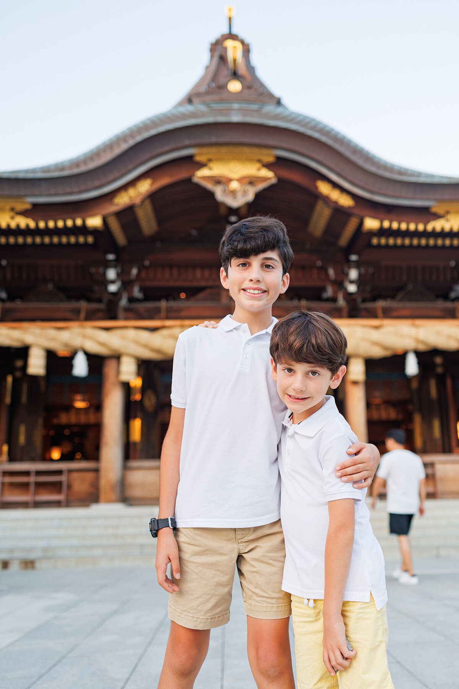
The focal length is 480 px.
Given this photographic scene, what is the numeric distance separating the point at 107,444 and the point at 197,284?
3.05 m

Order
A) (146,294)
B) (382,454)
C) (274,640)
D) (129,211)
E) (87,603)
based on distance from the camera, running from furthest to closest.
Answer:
(382,454) > (146,294) > (129,211) > (87,603) > (274,640)

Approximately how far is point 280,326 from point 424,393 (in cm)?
993

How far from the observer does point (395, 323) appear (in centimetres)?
729

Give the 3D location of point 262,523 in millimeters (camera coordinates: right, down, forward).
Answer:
(108, 589, 1566)

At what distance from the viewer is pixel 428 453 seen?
33.7 feet

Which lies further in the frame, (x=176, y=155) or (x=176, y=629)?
(x=176, y=155)

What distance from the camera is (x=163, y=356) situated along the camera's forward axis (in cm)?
721

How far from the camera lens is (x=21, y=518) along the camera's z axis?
22.2 feet

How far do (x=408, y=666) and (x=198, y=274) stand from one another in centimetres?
660

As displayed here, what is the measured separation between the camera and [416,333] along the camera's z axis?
7.23m

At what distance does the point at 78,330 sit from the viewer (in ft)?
23.6

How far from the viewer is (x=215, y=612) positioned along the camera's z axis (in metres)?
1.58

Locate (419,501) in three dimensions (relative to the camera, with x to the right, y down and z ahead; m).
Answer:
(1.97, 1.62, 4.93)

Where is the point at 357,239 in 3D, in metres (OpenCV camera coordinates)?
(2.00, -1.63, 7.43)

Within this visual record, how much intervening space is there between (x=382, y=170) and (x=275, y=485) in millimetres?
6809

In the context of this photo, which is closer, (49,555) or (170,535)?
(170,535)

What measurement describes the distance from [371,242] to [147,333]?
384 cm

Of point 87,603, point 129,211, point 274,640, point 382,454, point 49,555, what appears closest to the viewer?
point 274,640

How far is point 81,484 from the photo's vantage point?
7457mm

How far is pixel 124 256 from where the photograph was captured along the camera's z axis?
25.9 feet

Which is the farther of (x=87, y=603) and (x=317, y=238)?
(x=317, y=238)

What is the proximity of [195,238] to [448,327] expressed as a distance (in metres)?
4.32
